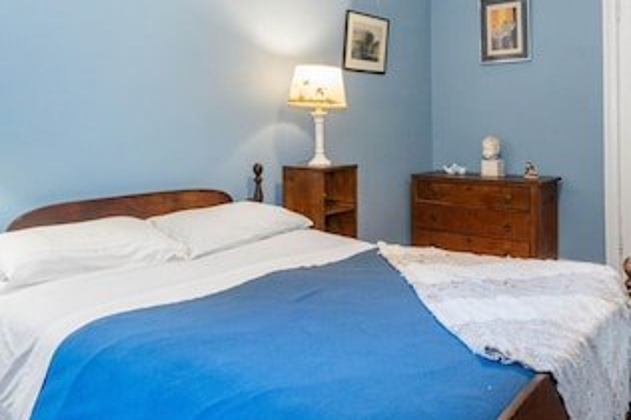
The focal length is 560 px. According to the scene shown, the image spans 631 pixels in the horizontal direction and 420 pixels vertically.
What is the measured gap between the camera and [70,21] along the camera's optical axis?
7.81 ft

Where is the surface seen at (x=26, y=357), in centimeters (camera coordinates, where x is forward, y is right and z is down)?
(168, -76, 38)

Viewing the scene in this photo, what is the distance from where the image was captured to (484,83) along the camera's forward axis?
409 centimetres

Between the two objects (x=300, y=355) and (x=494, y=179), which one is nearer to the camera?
(x=300, y=355)

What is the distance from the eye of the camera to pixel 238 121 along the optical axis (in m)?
3.06

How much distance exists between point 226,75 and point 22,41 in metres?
0.97

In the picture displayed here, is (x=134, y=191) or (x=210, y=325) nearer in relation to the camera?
(x=210, y=325)

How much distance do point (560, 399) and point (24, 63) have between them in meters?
2.21

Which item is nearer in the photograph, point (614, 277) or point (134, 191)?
point (614, 277)

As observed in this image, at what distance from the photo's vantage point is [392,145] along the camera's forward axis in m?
4.06

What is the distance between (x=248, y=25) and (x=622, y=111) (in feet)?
8.11

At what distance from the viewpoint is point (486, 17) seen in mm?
3978

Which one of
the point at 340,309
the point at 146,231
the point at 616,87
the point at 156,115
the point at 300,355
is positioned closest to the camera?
the point at 300,355

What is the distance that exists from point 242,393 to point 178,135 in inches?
74.2

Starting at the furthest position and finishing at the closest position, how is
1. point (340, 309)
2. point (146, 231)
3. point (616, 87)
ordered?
point (616, 87) → point (146, 231) → point (340, 309)

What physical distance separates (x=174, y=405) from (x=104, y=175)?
159cm

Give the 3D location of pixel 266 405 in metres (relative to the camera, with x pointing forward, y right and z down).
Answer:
(1.11, -0.08, 0.35)

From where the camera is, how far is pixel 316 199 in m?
3.10

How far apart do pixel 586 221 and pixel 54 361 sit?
3.34 metres

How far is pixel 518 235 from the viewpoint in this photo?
3.59m

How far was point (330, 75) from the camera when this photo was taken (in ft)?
10.0

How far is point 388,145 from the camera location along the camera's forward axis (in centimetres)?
402

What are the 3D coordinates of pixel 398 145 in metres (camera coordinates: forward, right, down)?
(4.12, 0.64, -0.50)
